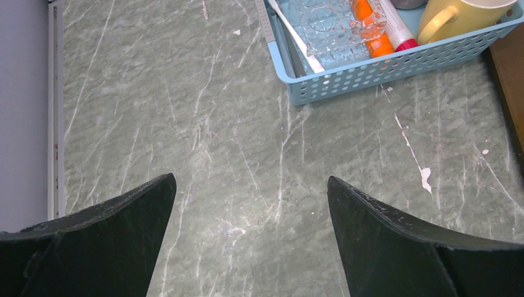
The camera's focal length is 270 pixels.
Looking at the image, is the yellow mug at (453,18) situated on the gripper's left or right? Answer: Right.
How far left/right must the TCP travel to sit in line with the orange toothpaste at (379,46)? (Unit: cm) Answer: Right by 17.0 centimeters.
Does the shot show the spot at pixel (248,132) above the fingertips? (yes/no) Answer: Yes.
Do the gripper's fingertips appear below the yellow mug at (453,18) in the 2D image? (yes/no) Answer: Yes.
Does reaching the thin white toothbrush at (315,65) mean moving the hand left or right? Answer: Right.
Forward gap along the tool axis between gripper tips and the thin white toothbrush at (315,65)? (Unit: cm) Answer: Approx. 26.5 centimeters.
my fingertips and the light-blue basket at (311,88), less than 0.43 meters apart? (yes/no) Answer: Yes.
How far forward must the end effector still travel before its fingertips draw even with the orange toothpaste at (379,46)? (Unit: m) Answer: Approx. 0.271 meters.
